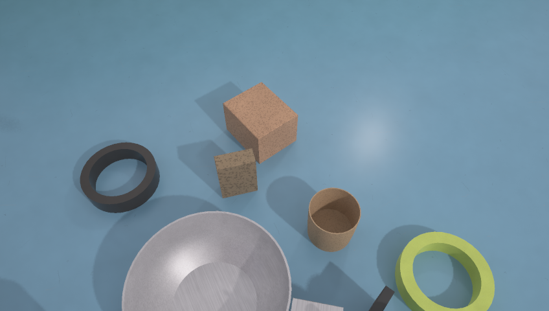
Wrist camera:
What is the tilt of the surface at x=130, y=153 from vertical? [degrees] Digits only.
0

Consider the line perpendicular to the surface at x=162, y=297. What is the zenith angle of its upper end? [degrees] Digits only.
40

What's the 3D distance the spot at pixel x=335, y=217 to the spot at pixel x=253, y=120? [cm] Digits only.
16.9

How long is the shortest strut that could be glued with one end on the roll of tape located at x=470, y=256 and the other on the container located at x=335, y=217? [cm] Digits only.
5.9

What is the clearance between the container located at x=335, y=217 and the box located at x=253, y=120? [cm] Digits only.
10.8

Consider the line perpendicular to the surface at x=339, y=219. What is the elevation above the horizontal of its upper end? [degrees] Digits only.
90

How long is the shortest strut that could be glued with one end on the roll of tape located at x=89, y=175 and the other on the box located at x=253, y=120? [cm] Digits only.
11.6

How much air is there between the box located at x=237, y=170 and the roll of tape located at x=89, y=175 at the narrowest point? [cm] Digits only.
8.5

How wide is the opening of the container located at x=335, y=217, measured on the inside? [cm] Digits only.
5.8

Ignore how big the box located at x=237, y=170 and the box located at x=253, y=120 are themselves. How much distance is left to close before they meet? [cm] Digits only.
2.4

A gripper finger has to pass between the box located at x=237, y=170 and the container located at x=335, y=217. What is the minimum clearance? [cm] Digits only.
8.0

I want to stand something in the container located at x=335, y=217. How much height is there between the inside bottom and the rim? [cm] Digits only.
4.9

